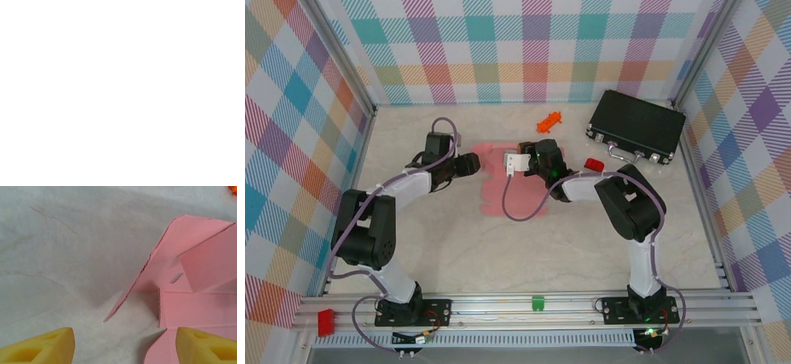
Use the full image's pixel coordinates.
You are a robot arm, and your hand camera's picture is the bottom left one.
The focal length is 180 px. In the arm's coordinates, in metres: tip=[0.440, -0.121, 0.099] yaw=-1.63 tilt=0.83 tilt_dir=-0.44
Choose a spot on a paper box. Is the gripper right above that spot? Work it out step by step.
Paper box: at (215, 306)
Going straight down, the gripper lands at: (93, 332)
Gap right in the picture ≈ 0.153 m
Gap up in the picture ≈ 0.026 m
Picture right, in the arm's axes = (cos(yaw), sin(yaw)) = (cos(-1.63), sin(-1.63)) = (-0.059, -0.998)
Picture up, in the arm's axes = (-sin(yaw), cos(yaw)) = (0.998, -0.059)
Move = gap right × picture right + gap up × picture up = 0.153 × (-0.059, -0.998) + 0.026 × (0.998, -0.059) = (0.017, -0.154) m
Goal = tip + move = (0.440, -0.121) + (0.017, -0.154) = (0.457, -0.275) m
Length of the move = √(0.017² + (-0.154)²) = 0.155 m
Lined up (within 0.02 m)? 0.155 ≥ 0.02, so no
